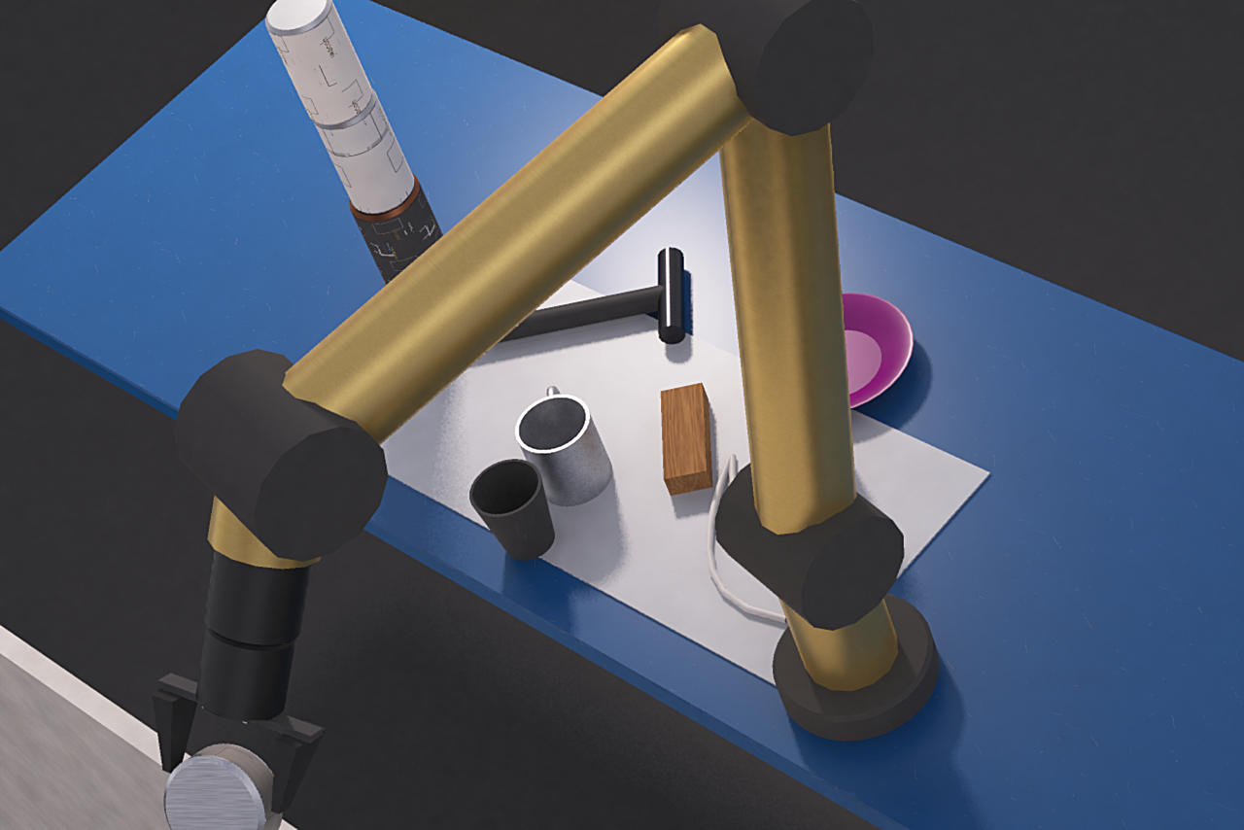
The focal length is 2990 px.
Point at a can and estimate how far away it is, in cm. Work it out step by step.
Location: (319, 59)
Edges: (288, 72), (351, 43)
Size in pixels = √((351 − 288)² + (72 − 43)²) = 69 px
True size ≈ 6.6 cm
Distance from the camera = focal length × true size ÷ size in pixels = 2990 × 6.6 ÷ 69 = 286.0 cm
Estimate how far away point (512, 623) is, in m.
3.89
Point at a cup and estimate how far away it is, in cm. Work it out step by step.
Location: (514, 507)
Edges: (489, 466), (549, 547)
Size in pixels = √((549 − 489)² + (547 − 466)²) = 101 px
True size ≈ 9.3 cm
Distance from the camera = focal length × true size ÷ size in pixels = 2990 × 9.3 ÷ 101 = 275.3 cm
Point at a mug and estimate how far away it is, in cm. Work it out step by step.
Location: (565, 448)
Edges: (541, 400), (587, 500)
Size in pixels = √((587 − 541)² + (500 − 400)²) = 110 px
True size ≈ 10.4 cm
Distance from the camera = focal length × true size ÷ size in pixels = 2990 × 10.4 ÷ 110 = 282.7 cm
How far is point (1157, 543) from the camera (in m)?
2.59
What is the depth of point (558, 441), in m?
2.85
